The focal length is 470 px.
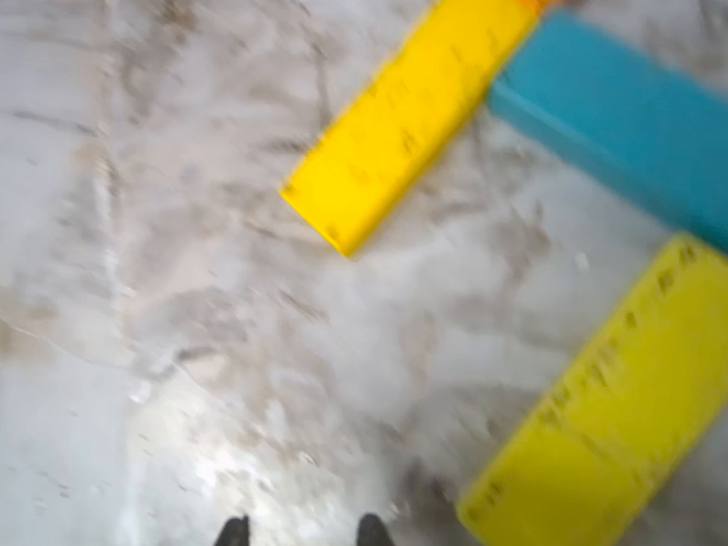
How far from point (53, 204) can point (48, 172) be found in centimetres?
1.5

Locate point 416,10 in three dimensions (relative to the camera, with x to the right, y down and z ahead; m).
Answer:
(0.018, -0.088, 0.173)

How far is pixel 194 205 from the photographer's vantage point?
0.172 metres

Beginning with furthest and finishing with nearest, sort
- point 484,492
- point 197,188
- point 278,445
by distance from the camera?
1. point 197,188
2. point 278,445
3. point 484,492

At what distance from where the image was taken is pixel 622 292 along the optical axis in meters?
0.143

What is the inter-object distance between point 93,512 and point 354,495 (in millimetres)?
95

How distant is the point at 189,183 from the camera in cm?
17.5

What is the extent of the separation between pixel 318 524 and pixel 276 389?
0.133ft

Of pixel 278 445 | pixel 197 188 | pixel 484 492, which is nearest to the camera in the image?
pixel 484 492

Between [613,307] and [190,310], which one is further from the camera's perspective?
[190,310]

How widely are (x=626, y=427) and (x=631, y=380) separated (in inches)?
0.43

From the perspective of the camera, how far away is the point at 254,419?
0.152 meters

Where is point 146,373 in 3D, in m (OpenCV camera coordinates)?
(-0.080, 0.034, 0.162)

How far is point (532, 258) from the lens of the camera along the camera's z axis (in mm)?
149

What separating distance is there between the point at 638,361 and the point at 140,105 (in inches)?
7.62

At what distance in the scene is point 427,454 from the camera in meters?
0.142

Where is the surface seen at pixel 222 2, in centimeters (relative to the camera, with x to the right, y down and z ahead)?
(-6.0, -10.5, 19.0)

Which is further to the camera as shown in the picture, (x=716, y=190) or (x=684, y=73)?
(x=684, y=73)

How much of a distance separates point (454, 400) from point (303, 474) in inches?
2.04

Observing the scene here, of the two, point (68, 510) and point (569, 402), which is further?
point (68, 510)

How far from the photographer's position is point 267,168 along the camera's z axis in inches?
6.70

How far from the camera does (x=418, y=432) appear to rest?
143 millimetres

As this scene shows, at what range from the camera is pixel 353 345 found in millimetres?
152
